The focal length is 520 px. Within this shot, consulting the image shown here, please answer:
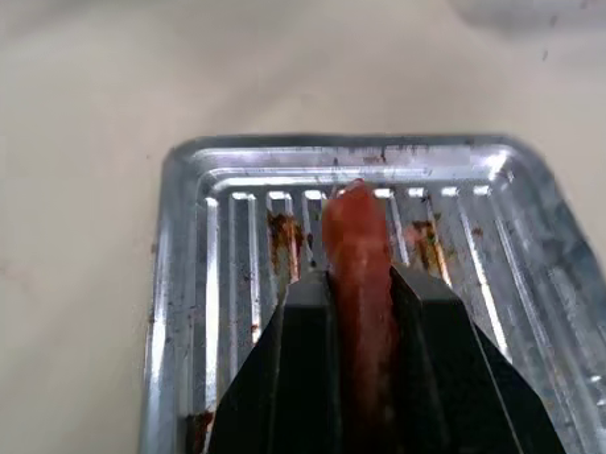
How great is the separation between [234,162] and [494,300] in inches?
3.73

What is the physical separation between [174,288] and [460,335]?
10.0 cm

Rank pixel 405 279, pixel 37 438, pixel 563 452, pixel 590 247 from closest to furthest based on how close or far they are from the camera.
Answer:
pixel 563 452
pixel 405 279
pixel 37 438
pixel 590 247

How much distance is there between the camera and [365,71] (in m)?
0.221

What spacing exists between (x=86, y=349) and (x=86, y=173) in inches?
2.49

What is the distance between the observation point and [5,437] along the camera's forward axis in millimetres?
128

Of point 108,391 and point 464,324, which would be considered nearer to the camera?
point 464,324

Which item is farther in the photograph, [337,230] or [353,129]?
[353,129]

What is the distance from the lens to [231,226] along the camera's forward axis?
165mm

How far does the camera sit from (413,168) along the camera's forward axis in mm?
181

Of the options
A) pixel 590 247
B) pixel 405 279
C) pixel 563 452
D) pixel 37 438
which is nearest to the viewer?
pixel 563 452

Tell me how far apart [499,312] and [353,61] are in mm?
126

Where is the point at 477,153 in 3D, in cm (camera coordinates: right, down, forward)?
(6.1, -2.6, 18.0)

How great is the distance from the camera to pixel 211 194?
17.2 centimetres

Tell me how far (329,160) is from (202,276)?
5.8 centimetres

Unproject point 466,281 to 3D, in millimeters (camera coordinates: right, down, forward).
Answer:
(51, 17, 159)

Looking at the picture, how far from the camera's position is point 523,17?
0.253 m

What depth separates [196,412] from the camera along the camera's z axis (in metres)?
0.129

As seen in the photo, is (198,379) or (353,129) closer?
(198,379)

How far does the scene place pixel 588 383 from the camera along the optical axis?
139 millimetres

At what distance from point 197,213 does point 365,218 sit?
0.088 meters

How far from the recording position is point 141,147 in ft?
0.612

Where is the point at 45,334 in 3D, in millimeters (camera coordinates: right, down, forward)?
(-70, 29, 145)
